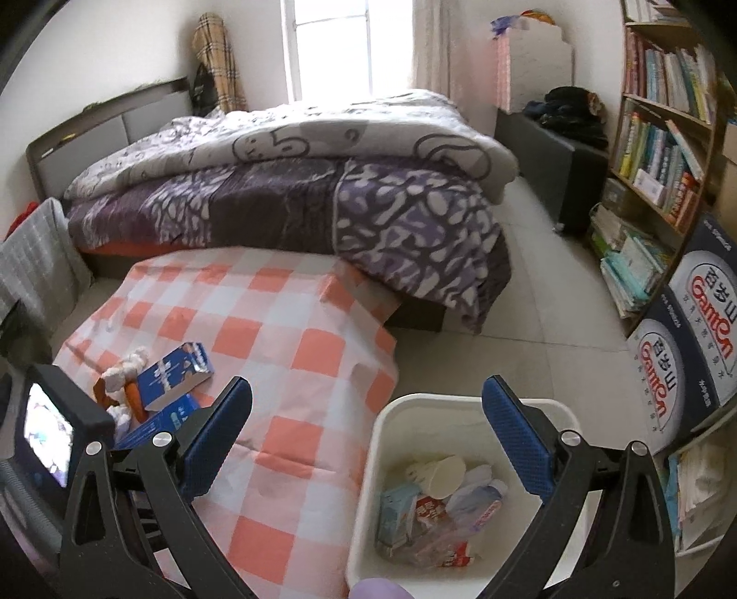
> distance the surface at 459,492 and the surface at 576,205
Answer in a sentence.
They're about 102.3cm apart.
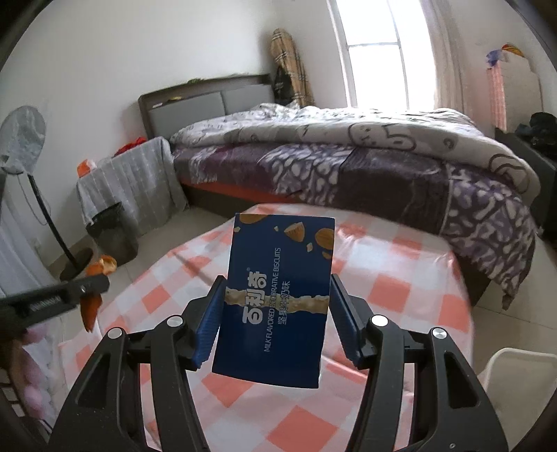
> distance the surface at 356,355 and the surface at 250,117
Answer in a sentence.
They're about 185.2cm apart.
